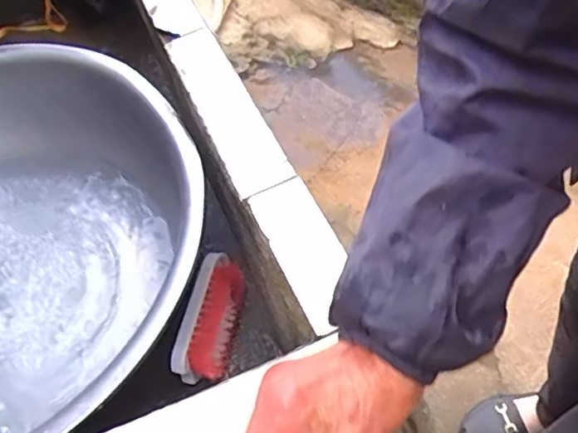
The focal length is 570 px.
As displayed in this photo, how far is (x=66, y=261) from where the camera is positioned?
676 millimetres

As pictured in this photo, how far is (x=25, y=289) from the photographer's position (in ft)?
2.158

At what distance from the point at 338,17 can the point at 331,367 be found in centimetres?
158.1

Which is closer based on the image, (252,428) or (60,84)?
(252,428)

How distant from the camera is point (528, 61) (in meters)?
0.289

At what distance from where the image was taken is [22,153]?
29.91 inches

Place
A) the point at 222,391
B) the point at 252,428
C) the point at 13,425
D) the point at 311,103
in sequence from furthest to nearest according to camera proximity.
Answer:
the point at 311,103 → the point at 13,425 → the point at 222,391 → the point at 252,428

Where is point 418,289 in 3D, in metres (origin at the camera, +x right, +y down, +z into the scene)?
(0.070, 0.040, 0.307)

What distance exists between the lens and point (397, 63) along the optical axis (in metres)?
1.568

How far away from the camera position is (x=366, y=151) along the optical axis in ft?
4.513

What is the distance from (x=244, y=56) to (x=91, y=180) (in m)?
0.993

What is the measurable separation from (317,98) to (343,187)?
334 millimetres

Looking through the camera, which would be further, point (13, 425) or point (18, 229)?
point (18, 229)

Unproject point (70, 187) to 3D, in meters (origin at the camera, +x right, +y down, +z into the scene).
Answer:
(-0.289, -0.039, 0.746)

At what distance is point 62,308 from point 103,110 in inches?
10.52

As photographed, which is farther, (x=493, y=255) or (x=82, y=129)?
(x=82, y=129)

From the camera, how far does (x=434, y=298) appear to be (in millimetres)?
304

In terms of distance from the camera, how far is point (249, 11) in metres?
1.767

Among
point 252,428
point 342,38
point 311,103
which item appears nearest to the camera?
point 252,428

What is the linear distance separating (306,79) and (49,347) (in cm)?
114.1

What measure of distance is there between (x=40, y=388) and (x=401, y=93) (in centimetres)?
114.3

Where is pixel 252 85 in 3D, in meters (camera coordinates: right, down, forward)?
(-0.101, -0.368, 1.582)

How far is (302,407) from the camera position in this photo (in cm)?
30.3
